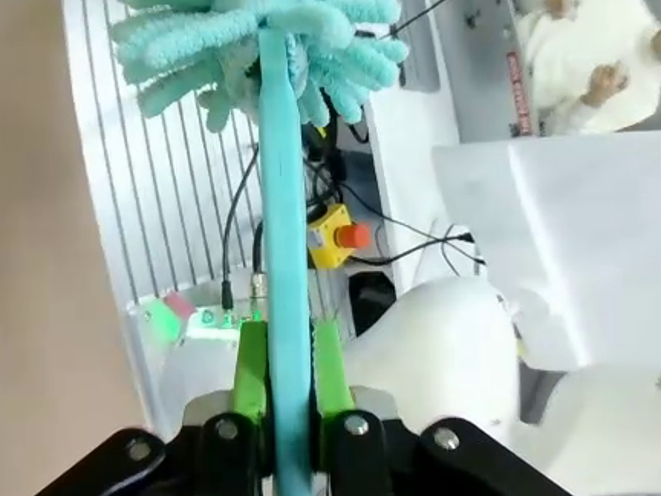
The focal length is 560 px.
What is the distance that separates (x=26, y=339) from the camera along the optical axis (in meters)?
0.37

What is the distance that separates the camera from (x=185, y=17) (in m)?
0.14

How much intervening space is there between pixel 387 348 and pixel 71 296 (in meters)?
0.25

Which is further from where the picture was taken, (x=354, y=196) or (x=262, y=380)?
(x=354, y=196)

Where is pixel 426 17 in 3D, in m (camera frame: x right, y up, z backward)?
(0.190, 0.433, -0.986)

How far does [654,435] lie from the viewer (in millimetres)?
344

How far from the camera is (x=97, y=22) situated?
1.862ft

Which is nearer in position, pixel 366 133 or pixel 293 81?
pixel 293 81

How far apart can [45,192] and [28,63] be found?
103 mm

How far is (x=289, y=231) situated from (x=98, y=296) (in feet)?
1.12

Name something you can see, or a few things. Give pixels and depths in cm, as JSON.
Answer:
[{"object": "handle", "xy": [280, 218], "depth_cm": 13.0}]

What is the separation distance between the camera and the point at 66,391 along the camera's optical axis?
39.0 centimetres

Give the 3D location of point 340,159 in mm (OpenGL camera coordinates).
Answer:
(17, 140, -878)

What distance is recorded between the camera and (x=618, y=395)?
0.37 meters

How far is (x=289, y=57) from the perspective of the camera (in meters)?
0.14

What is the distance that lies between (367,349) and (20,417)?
28.0 cm

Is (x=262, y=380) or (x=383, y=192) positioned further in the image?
(x=383, y=192)

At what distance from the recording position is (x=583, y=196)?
2.217 ft
